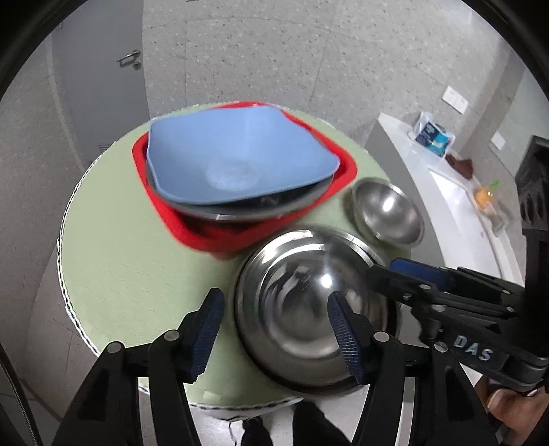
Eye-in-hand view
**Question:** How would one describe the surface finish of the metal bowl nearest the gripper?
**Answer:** Smooth and shiny

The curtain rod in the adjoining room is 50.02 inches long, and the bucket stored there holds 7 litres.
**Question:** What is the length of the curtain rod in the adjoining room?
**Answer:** The curtain rod is 50.02 inches long.

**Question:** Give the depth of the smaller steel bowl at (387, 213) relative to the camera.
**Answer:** The distance from the camera to the smaller steel bowl at (387, 213) comes out to 342 mm.

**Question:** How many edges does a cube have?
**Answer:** A cube has twelve edges.

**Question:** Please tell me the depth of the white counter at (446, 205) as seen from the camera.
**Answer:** The estimated depth of the white counter at (446, 205) from the camera is 540 mm.

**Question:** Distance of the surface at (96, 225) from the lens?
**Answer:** Seen from the camera, the surface at (96, 225) lies at a depth of 253 mm.

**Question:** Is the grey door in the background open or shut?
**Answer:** The grey door appears to be shut.

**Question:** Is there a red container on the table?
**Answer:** Yes, there is.

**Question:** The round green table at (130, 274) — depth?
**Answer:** In this image, the depth of the round green table at (130, 274) is roughly 231 mm.

